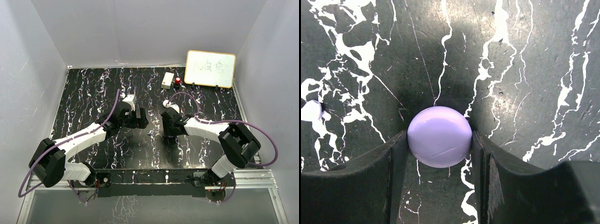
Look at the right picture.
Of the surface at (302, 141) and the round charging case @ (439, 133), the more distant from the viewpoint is the surface at (302, 141).
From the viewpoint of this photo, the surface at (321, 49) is 5.2 inches away.
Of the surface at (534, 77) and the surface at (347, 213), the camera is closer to the surface at (347, 213).
